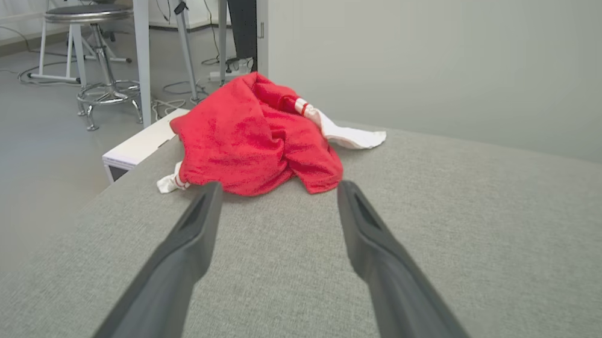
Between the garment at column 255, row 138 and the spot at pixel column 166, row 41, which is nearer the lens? The garment at column 255, row 138
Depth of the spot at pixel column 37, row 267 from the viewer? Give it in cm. 23.8 cm
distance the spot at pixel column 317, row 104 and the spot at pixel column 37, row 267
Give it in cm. 64.4 cm
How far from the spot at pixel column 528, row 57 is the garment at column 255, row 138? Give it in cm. 56.2 cm
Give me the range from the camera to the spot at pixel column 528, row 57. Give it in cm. 57.1 cm
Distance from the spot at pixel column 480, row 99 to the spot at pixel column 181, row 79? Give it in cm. 158.8 cm
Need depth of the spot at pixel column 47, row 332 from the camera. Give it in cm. 19.2 cm
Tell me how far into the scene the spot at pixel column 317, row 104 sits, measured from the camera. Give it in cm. 75.6 cm
